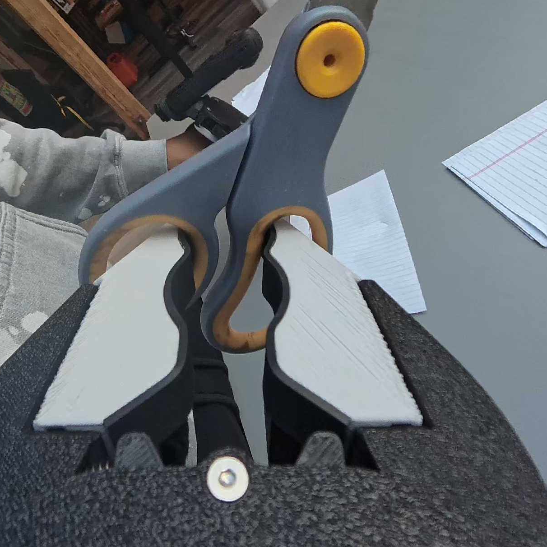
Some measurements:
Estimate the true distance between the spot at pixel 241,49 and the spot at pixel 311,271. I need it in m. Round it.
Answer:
0.32 meters.
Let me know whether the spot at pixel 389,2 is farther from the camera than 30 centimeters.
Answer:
Yep.
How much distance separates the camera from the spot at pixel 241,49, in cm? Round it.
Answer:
33 centimeters.
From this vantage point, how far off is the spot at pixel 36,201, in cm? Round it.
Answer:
38 centimeters.
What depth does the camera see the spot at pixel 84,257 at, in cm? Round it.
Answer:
11 centimeters.
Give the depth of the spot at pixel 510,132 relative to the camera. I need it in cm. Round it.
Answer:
39 centimeters.
